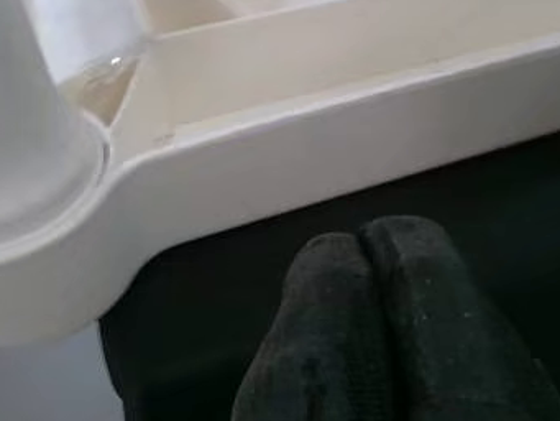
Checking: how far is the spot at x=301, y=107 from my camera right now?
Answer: 18.0cm
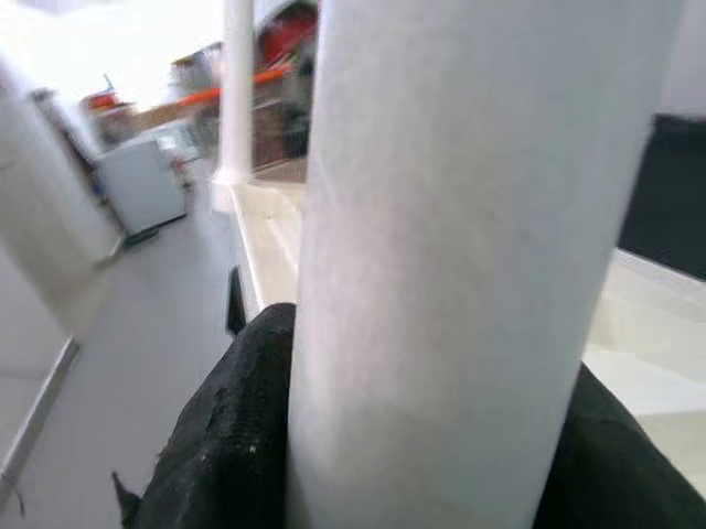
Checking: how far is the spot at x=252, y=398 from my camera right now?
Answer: 6.1cm
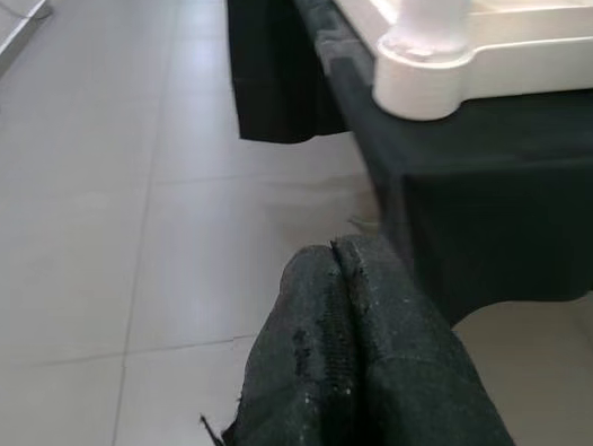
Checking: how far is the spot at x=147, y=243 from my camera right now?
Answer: 110.5cm
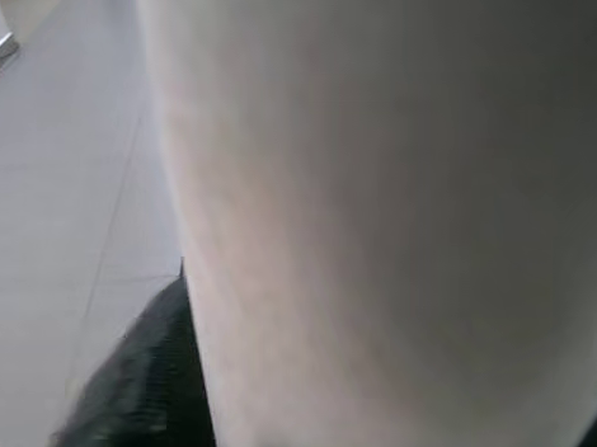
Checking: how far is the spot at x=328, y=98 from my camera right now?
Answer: 4.4cm
